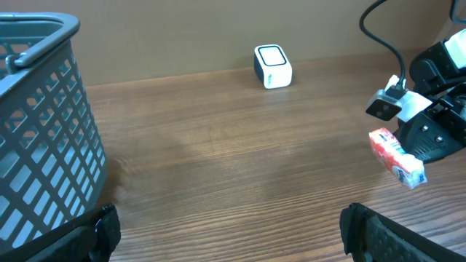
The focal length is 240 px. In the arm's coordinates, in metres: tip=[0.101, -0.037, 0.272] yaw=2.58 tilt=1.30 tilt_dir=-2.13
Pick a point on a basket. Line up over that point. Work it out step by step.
Basket: pixel (52, 153)
Where the gripper would land: below the picture
Error right in the picture: about -0.214 m
Error up in the picture: about 0.139 m
Picture right, in the arm's axes = (cos(yaw), sin(yaw)) = (cos(2.58), sin(2.58)) = (-0.846, 0.533)
Picture up, in the arm's axes = (-sin(yaw), cos(yaw)) = (-0.533, -0.846)
Move = error right * picture right + error up * picture up = -0.214 * (-0.846, 0.533) + 0.139 * (-0.533, -0.846) = (0.107, -0.232) m
Target = tip + move = (0.101, -0.037) + (0.107, -0.232) = (0.208, -0.269) m
Distance to move = sqrt(0.107^2 + (-0.232)^2) = 0.255 m
Lined up before the move (within 0.02 m)? 0.255 >= 0.02, so no
